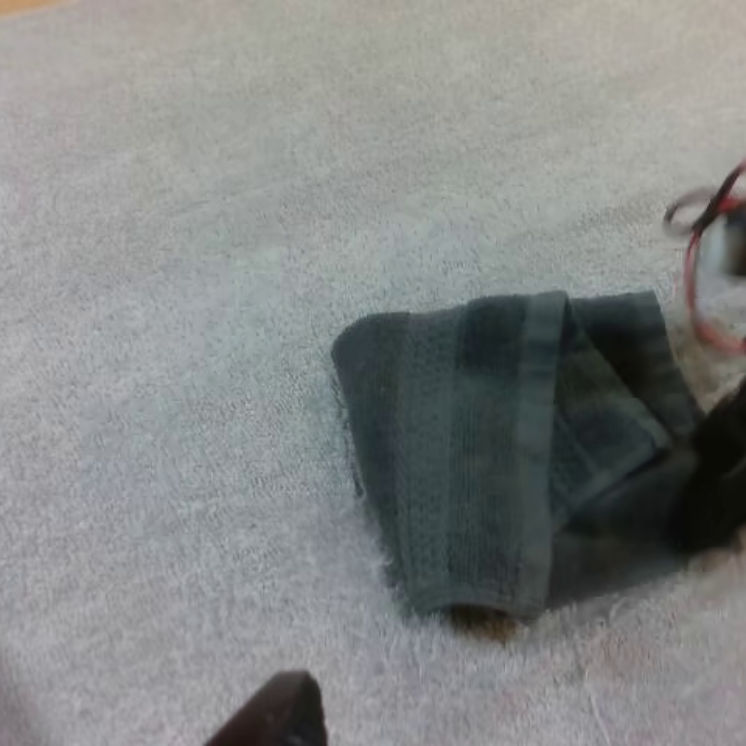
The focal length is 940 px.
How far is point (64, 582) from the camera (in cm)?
34.4
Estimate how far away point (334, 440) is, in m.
0.396
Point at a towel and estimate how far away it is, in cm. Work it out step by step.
Location: (521, 426)
Edges: (499, 297), (557, 601)
Span in the image = √((557 - 499)² + (601 - 297)²) = 309 px
Real span ≈ 13.5 cm
Distance = focal length × real span / span in the image = 940 × 13.5 / 309 = 41.1 cm
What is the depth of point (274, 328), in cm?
42.0
